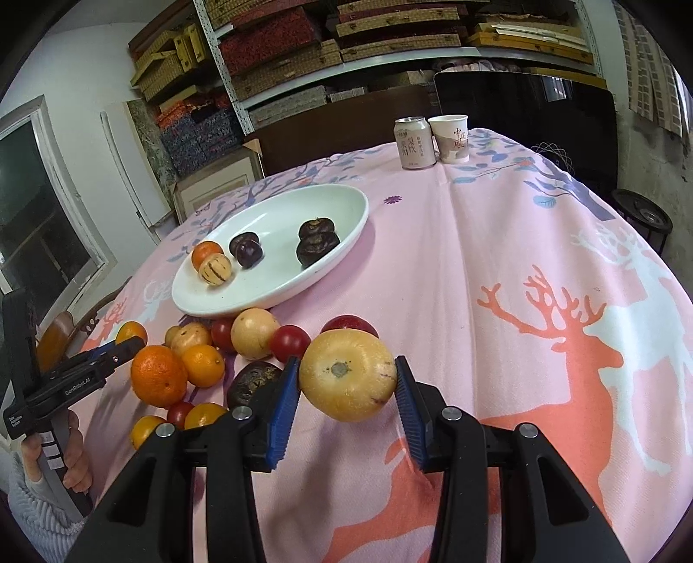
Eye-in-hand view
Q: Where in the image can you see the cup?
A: column 450, row 137
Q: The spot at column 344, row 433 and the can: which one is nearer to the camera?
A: The spot at column 344, row 433 is closest.
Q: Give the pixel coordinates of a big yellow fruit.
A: column 347, row 374
